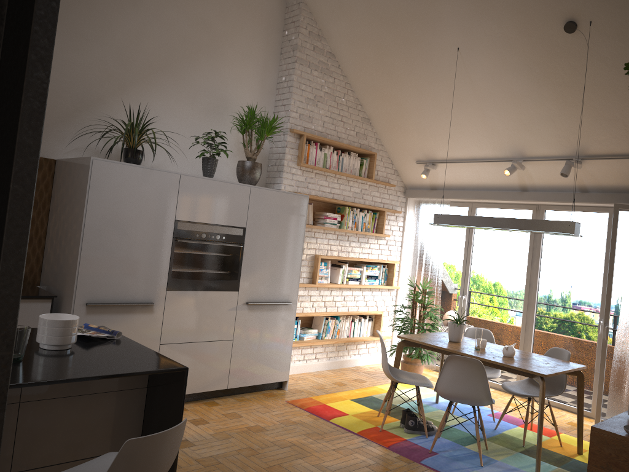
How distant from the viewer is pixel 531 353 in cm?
491

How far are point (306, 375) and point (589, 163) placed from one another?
3.79 m

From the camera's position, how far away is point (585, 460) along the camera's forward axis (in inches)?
175

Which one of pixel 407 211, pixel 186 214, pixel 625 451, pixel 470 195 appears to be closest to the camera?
pixel 625 451

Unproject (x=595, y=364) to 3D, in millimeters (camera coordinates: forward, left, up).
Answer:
(5786, -2988, -1607)

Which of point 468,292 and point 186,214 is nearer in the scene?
point 186,214

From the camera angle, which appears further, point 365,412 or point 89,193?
point 365,412

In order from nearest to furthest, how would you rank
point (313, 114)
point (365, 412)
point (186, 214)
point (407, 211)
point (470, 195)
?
1. point (186, 214)
2. point (365, 412)
3. point (313, 114)
4. point (470, 195)
5. point (407, 211)

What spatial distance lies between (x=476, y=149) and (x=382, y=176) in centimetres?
135

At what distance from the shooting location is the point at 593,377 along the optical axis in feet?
19.1

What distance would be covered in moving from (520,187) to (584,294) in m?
1.37

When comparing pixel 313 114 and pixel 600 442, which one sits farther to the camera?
pixel 313 114

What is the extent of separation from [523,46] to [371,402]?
3691 mm

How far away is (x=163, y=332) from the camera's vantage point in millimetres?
4563

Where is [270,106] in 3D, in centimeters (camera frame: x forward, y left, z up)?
(621, 50, 122)

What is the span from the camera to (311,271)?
638cm

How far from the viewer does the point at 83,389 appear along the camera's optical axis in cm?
257

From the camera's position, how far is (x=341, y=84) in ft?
21.5

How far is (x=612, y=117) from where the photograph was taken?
16.5ft

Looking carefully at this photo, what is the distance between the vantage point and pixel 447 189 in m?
7.08

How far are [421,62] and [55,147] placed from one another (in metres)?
3.71

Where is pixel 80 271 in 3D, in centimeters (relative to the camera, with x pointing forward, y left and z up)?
(407, 175, -44)

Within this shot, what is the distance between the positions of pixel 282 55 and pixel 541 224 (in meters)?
3.41
